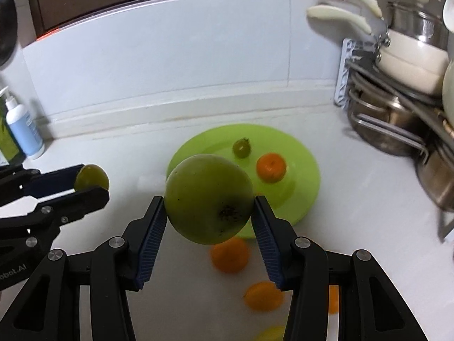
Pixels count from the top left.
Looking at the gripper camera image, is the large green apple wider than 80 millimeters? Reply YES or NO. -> NO.
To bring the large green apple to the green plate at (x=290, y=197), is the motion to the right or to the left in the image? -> Right.
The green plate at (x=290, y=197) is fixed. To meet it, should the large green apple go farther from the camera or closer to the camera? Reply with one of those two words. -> Farther.
